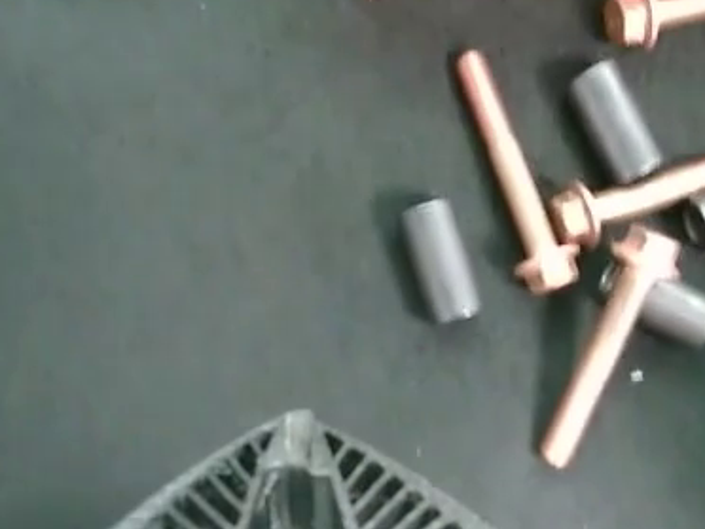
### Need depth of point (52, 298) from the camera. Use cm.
25.6 centimeters

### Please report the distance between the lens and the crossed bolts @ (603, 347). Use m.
0.236 meters

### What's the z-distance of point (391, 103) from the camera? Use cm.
26.2 centimeters

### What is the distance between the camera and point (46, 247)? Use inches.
10.1 inches

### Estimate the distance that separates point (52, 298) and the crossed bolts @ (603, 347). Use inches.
6.3 inches

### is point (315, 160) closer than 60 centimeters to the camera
Yes

